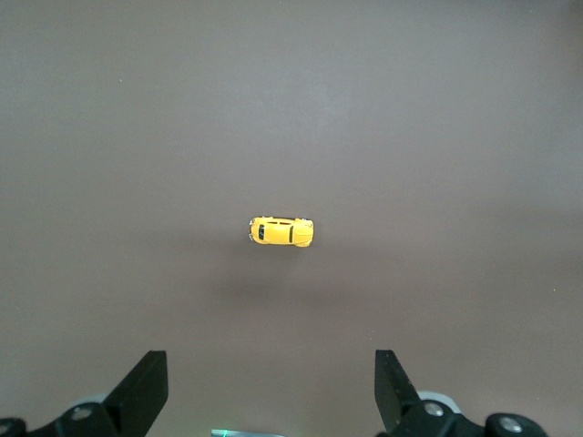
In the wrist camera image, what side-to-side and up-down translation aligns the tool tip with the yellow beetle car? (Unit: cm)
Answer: 4 centimetres left, 1 centimetre up
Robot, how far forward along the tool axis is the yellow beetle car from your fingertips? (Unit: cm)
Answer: 43 centimetres
